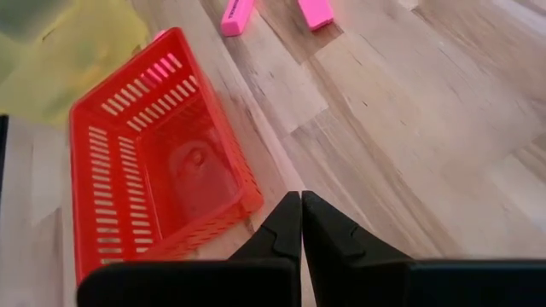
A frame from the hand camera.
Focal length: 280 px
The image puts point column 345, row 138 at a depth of 0.186 metres.
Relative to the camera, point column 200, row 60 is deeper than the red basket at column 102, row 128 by 0.043 metres.
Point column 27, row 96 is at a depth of 0.285 metres.
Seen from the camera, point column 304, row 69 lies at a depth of 0.220 metres.
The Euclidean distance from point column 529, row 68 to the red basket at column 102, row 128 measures 0.301 metres.
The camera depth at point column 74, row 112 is 0.215 metres.
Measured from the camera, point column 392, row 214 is 0.158 metres away.
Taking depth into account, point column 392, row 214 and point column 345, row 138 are 0.057 metres apart.
